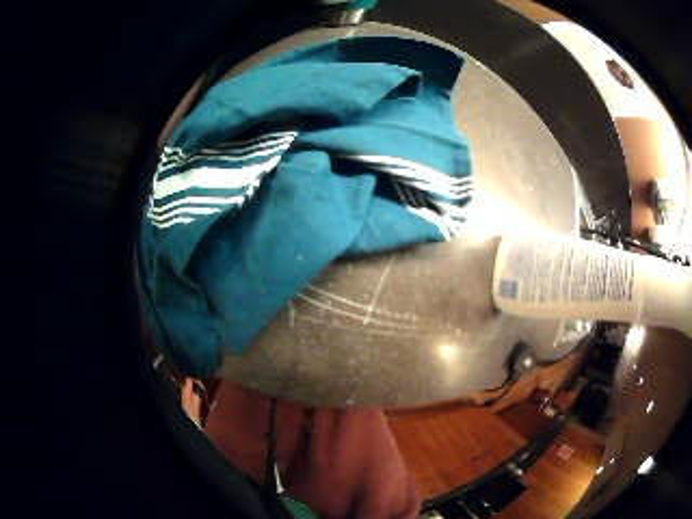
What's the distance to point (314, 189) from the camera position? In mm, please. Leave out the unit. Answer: 95
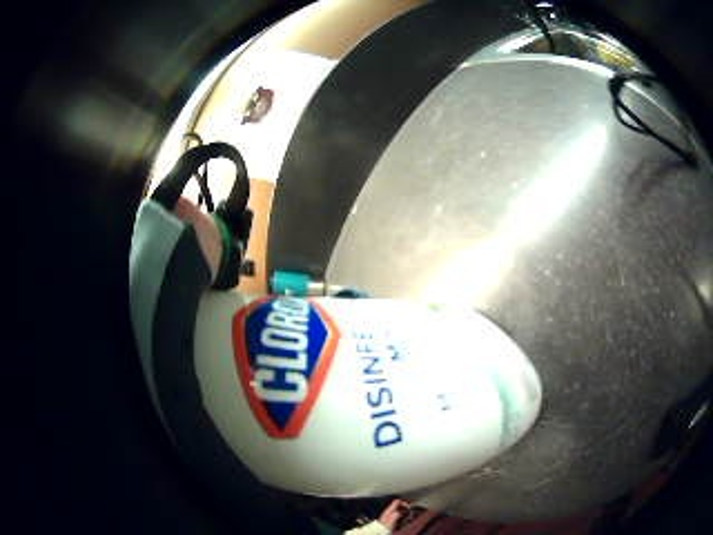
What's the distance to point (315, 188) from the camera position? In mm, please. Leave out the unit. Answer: 355
